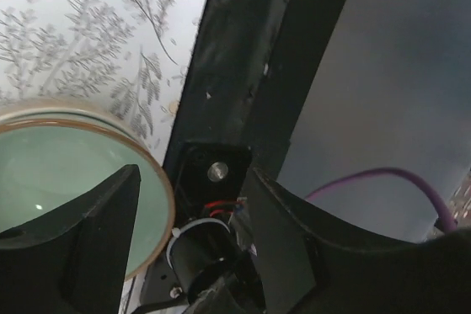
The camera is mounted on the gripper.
In the gripper's forward direction, the gap from the tips to the pale green bowl located at [17, 170] measures 37 millimetres.
With the gripper as reference, the pale green bowl located at [17, 170] sits to the left.
